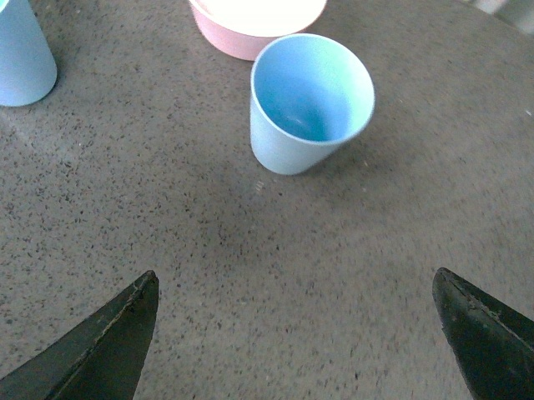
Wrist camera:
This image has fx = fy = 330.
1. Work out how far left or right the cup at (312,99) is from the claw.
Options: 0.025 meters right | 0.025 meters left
0.025 meters right
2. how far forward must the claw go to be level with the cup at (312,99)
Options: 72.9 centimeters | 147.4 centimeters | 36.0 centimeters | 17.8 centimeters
17.8 centimeters
